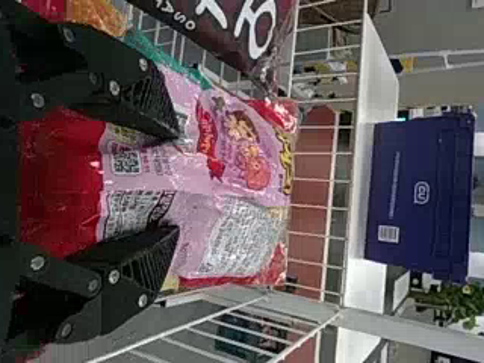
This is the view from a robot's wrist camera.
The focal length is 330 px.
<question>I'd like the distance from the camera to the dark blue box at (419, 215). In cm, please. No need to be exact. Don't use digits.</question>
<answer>one hundred eight centimetres</answer>
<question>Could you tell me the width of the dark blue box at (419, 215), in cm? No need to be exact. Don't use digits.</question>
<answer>thirty-two centimetres</answer>
